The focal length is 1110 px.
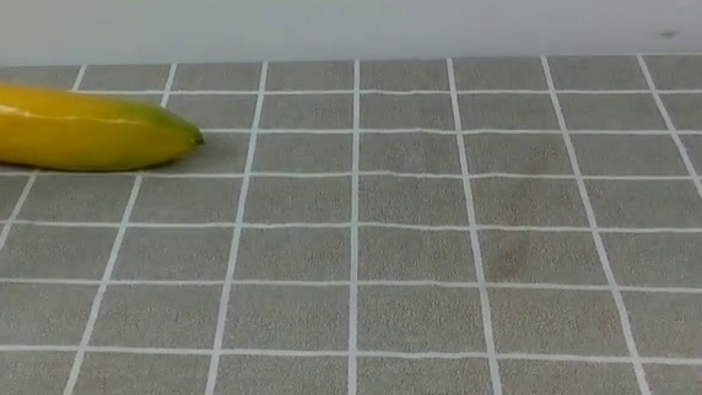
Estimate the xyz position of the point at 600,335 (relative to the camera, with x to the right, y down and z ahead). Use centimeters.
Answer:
(8.6, 4.8, 39.4)

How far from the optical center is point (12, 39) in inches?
22.93

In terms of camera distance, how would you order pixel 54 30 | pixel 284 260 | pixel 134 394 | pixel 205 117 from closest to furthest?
pixel 134 394 → pixel 284 260 → pixel 205 117 → pixel 54 30

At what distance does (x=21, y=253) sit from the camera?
1.452 ft

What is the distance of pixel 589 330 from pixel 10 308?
21.2 cm

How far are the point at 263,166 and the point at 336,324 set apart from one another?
117mm

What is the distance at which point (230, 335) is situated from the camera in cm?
39.7

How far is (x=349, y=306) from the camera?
41.0cm

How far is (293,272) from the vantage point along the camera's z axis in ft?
1.406

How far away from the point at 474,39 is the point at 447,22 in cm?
1.8

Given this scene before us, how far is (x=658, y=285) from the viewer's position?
1.374 ft

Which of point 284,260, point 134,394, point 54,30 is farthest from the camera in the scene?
point 54,30

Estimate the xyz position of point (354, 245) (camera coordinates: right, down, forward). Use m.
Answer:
(0.001, 0.019, 0.443)

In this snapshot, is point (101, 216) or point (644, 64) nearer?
point (101, 216)

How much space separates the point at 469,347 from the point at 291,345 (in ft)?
0.203

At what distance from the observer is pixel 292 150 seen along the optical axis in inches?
20.05

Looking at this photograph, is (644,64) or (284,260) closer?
(284,260)

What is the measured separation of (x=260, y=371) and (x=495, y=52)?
273 millimetres

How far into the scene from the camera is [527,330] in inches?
15.64

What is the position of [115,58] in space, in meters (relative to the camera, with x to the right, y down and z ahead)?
(-0.126, -0.075, 0.589)

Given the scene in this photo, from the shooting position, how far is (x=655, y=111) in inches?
20.94

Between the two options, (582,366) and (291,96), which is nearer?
(582,366)

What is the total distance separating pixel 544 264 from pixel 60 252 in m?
0.191
